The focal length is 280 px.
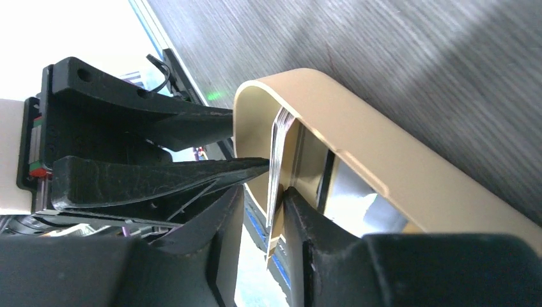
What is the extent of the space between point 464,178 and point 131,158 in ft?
0.58

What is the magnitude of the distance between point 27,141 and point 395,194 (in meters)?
0.16

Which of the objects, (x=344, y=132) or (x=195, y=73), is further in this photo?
(x=195, y=73)

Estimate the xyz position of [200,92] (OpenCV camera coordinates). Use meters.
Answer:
(-0.087, -0.083, 0.356)

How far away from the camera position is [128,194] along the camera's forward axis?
136mm

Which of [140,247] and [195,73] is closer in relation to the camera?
[140,247]

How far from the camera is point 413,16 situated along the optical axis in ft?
0.35

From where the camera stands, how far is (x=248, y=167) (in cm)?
17.5

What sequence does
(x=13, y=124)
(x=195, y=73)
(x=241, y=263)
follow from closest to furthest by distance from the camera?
1. (x=13, y=124)
2. (x=195, y=73)
3. (x=241, y=263)

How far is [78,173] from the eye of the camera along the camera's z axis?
0.12 metres

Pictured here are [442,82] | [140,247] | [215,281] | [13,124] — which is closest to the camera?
[140,247]

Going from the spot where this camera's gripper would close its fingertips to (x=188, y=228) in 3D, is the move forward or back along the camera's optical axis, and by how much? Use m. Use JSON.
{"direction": "back", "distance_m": 0.063}

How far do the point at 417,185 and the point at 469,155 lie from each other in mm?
30

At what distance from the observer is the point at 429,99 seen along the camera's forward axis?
113 mm

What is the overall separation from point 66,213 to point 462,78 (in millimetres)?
181

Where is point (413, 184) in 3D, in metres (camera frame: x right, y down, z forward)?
(0.052, 0.010, 0.098)

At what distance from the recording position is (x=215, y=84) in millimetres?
303

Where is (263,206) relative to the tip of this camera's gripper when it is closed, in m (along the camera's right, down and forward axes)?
(0.000, 0.017, 0.043)

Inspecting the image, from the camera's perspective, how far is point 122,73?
2.064ft

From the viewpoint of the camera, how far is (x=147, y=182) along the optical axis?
0.14 meters

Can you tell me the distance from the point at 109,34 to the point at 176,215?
21.05 inches

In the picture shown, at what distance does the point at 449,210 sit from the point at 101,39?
65.6 centimetres

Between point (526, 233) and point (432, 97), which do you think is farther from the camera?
point (432, 97)

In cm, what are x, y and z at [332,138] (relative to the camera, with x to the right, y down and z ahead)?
(2.6, -0.7, 11.0)

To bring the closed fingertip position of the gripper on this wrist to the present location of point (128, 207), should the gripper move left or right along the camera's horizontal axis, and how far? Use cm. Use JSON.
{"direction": "left", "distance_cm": 7.4}

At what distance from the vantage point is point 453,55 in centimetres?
9.9

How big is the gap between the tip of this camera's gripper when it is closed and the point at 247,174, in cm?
3.6
